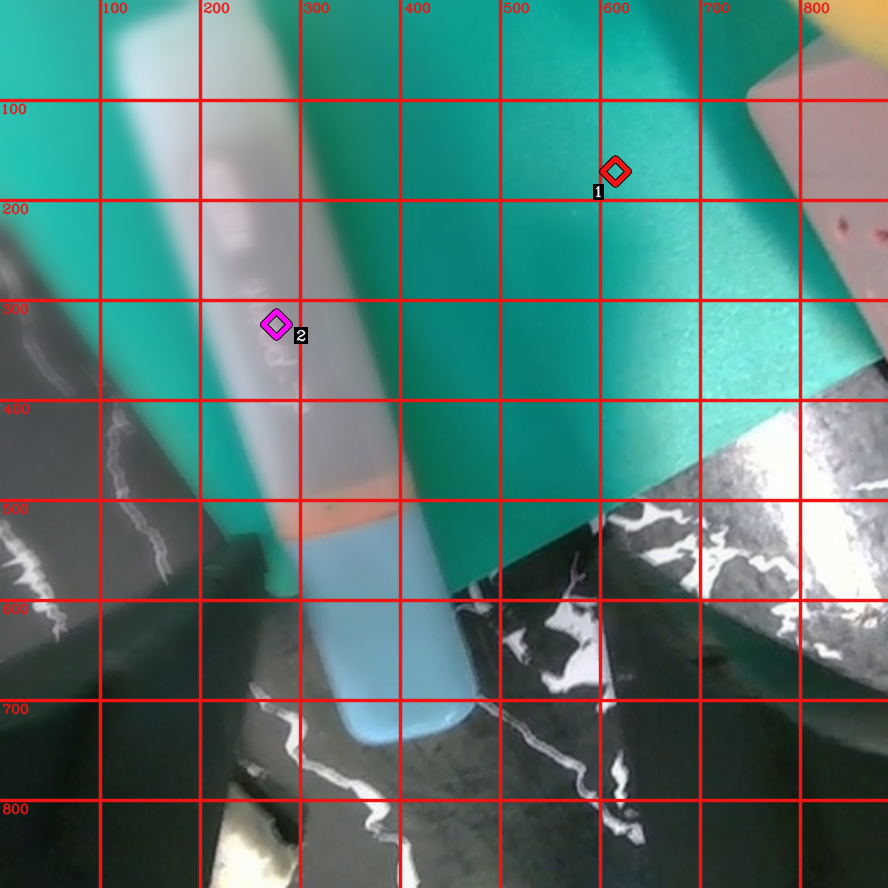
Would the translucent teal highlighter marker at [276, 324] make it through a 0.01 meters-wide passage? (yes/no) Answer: No.
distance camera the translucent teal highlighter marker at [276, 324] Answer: 0.126 meters.
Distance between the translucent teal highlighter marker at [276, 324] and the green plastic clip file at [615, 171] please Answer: 0.057 meters.
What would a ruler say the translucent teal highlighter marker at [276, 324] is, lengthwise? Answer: 0.117 meters.
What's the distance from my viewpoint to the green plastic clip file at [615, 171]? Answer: 0.132 meters.
